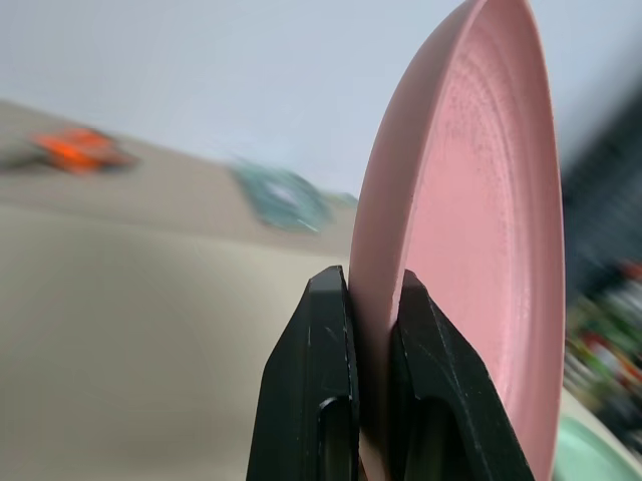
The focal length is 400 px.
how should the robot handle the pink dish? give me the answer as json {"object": "pink dish", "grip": "pinch it by the rim with a finger on each side", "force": "firm enough that it doesn't slip, but not hard enough to damage it", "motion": "move slowly and keep it clear of other things", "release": "lower it onto a flat surface before opening the fingers"}
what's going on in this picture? a black two-fingered gripper is holding a pink dish up on its edge over a pale surface, with some blurry orange, teal and green things in the background.
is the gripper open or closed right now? it's closed on the dish it's holding.
What's the camera depth reading for the surface at <467, 377>, in millimetres? Answer in a sentence. The surface at <467, 377> sits 62 mm from the camera.
